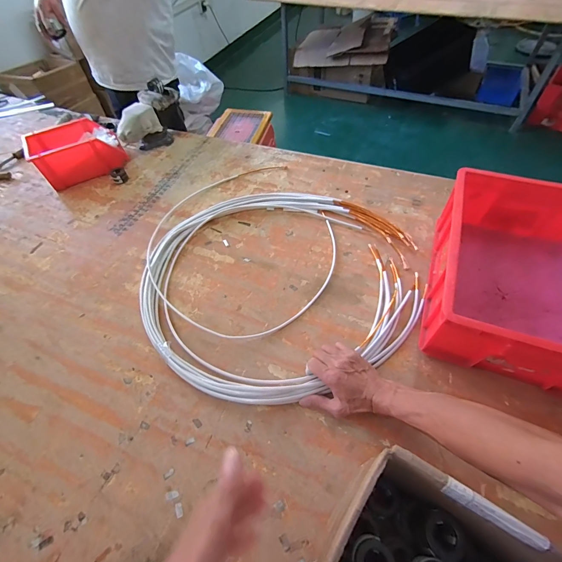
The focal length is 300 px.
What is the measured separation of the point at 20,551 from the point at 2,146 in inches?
48.35

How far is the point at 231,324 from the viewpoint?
63.3cm

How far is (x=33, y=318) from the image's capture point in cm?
65.0

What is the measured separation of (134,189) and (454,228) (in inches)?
33.59

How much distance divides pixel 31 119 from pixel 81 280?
37.07 inches

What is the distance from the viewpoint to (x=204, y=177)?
935 mm

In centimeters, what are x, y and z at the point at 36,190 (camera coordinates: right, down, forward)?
(-73.9, -27.3, 92.1)

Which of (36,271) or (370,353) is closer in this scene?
(370,353)

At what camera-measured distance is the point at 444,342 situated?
52.4cm

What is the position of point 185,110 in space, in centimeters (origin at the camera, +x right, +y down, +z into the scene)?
(-73.9, -132.3, 236.7)

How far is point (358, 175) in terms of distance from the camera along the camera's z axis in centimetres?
90.7

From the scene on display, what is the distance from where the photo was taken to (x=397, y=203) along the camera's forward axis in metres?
0.826

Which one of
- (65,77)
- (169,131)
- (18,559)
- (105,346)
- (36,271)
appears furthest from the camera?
(65,77)

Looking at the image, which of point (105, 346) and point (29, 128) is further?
point (29, 128)

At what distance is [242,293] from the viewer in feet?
2.222

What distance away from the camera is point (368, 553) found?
1.167 feet

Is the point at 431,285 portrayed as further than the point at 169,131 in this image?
No

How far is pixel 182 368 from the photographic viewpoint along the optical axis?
563 millimetres

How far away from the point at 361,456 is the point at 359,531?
10.8 centimetres

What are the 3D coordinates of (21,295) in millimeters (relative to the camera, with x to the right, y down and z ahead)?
(-593, 33, 695)

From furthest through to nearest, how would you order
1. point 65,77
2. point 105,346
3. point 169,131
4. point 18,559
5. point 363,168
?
point 65,77 > point 169,131 > point 363,168 > point 105,346 > point 18,559

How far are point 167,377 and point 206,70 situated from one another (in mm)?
2541

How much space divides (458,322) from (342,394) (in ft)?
0.691
